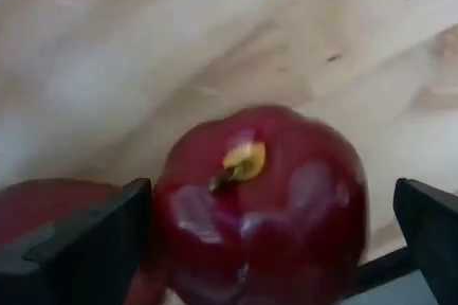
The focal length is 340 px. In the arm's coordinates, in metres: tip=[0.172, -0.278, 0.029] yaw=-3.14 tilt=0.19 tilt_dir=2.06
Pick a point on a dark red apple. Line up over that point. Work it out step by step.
Dark red apple: at (262, 208)
Spot straight below the gripper: (275, 192)
Gap right in the image ≈ -0.007 m
Gap up in the image ≈ 0.009 m (measured in the arm's xy plane; from this camera angle, the point appears below the landing spot)
Image right, in the arm's axes = (cos(yaw), sin(yaw)) = (cos(-3.14), sin(-3.14)) = (-1.000, -0.002)
Image up, in the arm's axes = (-sin(yaw), cos(yaw)) = (0.002, -1.000)
Move = gap right × image right + gap up × image up = -0.007 × (-1.000, -0.002) + 0.009 × (0.002, -1.000) = (0.007, -0.009) m
Goal = tip + move = (0.172, -0.278) + (0.007, -0.009) = (0.179, -0.287) m
Distance to move = √(0.007² + (-0.009)²) = 0.011 m
Lined up before the move (within 0.02 m)? 0.011 < 0.02, so yes
